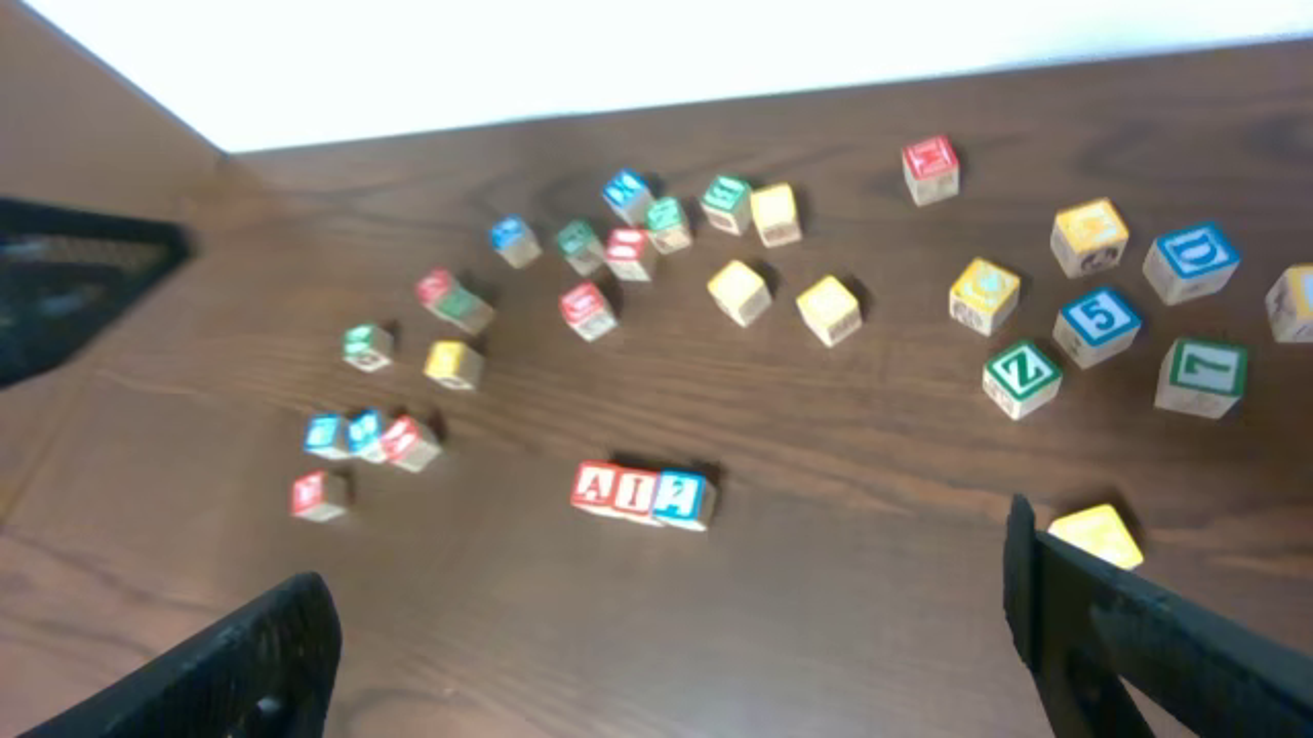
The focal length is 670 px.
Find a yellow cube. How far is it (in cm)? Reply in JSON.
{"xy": [827, 304], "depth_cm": 44.4}
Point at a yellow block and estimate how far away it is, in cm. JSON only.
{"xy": [1092, 226], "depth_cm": 40.0}
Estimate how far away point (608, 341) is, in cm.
53.8
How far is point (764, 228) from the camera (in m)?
0.494
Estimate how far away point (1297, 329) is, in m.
0.353
